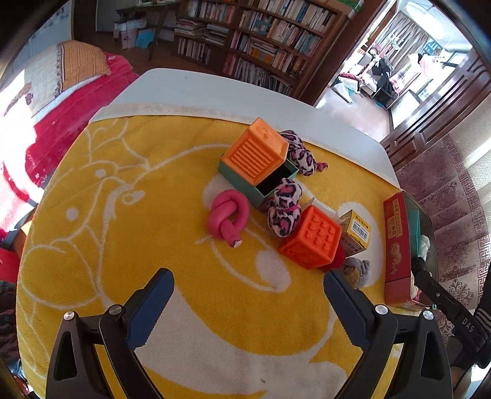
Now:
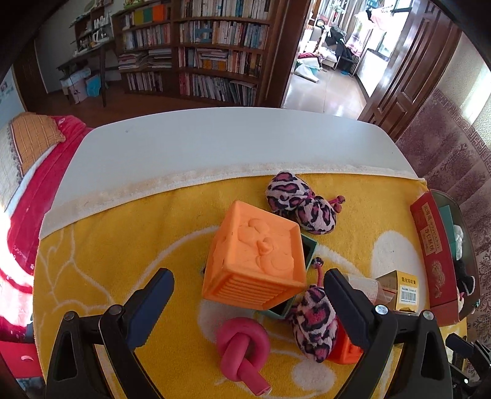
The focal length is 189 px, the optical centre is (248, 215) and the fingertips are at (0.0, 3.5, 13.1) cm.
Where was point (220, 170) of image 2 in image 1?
[248, 119]
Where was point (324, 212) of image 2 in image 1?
[308, 157]
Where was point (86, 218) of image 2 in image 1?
[143, 116]
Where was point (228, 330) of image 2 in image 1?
[223, 196]
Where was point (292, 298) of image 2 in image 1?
[272, 189]
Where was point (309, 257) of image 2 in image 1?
[290, 176]
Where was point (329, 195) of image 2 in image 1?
[318, 159]
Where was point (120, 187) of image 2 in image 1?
[175, 106]
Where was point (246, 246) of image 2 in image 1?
[259, 132]
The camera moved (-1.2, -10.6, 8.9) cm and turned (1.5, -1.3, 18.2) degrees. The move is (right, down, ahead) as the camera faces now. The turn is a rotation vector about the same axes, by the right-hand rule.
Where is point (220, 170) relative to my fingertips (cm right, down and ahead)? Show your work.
In image 1: (248, 119)
Lens distortion: too large to triangulate
Estimated depth ~ 23.8 cm
Right of the camera ~ -3.6 cm
Down from the camera ~ -5.8 cm
From the fingertips = (right, down, depth) - fingertips = (-3.6, -5.8, 23.8) - (0.0, 3.5, 13.1) = (-3.6, -9.3, 10.7) cm
Would the fingertips close on that exact spot? no
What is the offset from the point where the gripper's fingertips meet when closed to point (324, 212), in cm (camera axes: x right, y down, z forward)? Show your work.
In image 1: (308, 157)
Lens distortion: too large to triangulate
Estimated depth ~ 18.4 cm
Right of the camera ~ 7.9 cm
Down from the camera ~ -0.3 cm
From the fingertips = (right, down, depth) - fingertips = (7.9, -0.3, 18.4) - (0.0, 3.5, 13.1) = (7.9, -3.8, 5.3) cm
Would the fingertips close on that exact spot? no
